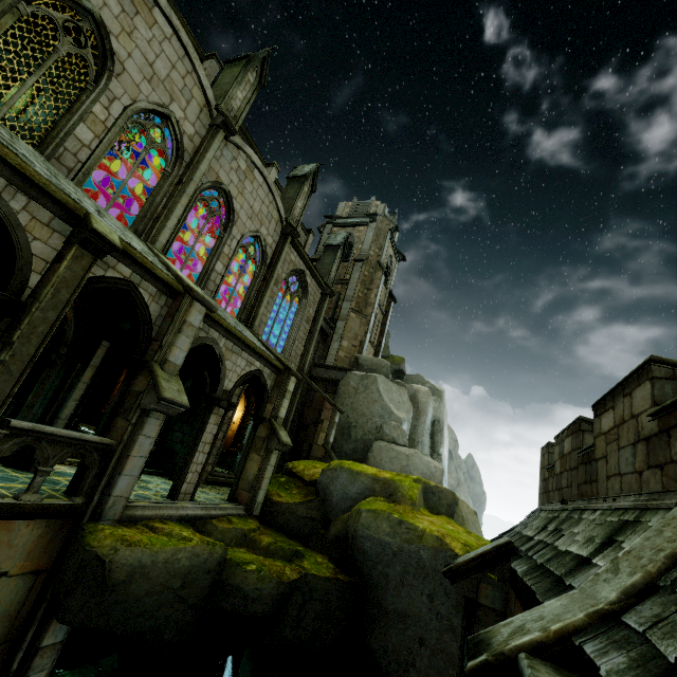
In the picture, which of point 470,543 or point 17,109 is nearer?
point 470,543

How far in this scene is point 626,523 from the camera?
4113mm

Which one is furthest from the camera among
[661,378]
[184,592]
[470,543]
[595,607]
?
[470,543]

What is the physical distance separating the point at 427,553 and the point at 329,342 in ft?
56.8

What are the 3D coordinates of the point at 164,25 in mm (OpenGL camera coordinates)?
(-5711, 10259, -11109)

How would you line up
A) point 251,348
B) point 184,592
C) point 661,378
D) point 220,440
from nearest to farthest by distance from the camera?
point 661,378, point 184,592, point 251,348, point 220,440

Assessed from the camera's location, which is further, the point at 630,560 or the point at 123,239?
the point at 123,239

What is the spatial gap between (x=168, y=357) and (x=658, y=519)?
9271 millimetres

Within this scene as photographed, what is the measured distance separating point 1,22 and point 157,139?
21.7ft

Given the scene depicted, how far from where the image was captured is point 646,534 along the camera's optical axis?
3283 millimetres

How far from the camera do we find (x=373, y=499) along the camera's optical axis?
12117 millimetres

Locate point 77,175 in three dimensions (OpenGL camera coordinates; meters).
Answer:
(-7.12, 4.46, -9.24)

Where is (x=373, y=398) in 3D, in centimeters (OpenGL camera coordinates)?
(219, -369, -2088)

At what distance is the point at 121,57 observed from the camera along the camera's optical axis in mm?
9977

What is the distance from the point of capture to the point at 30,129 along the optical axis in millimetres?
18328

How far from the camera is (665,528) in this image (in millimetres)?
3117

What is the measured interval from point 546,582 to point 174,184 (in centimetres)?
1434

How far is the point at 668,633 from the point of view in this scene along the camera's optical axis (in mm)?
2047

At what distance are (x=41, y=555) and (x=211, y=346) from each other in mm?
6011

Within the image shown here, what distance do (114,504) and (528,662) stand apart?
8087 mm

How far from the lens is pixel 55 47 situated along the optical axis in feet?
28.6

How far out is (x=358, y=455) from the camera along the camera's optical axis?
64.3 feet
